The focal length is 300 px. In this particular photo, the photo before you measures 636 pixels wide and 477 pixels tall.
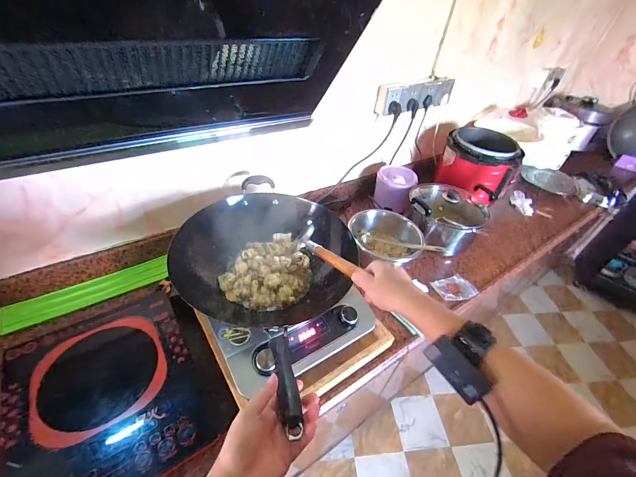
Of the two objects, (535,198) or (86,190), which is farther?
(535,198)

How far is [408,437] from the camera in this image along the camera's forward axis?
132.6 centimetres

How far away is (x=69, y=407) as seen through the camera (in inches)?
22.80

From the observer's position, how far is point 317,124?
1.06 meters

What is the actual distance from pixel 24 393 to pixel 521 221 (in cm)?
174.4

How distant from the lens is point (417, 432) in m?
1.33

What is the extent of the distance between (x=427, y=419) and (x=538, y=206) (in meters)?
1.11

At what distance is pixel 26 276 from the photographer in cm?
71.1

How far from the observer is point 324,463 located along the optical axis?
1.21m

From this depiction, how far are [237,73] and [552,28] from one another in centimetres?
164.8

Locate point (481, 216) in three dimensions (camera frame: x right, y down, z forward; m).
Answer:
(0.587, -0.078, 1.064)

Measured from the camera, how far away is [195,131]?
31.83 inches

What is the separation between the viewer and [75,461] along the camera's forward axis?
0.51 meters

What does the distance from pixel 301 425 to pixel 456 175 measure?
3.750ft

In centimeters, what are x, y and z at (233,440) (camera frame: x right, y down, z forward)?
(-9.5, 22.9, 33.6)

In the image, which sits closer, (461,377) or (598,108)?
(461,377)

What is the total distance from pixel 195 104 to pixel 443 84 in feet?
2.87

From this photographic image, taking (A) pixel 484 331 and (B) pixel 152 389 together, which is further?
(B) pixel 152 389

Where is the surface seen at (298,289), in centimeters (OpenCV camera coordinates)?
(-4.7, 12.2, 70.9)

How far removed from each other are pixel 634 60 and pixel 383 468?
100.64 inches

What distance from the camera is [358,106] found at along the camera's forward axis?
1041mm

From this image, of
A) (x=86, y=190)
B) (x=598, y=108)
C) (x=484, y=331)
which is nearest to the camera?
(x=484, y=331)

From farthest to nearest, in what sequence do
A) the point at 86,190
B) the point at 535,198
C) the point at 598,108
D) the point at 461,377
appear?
the point at 598,108
the point at 535,198
the point at 86,190
the point at 461,377
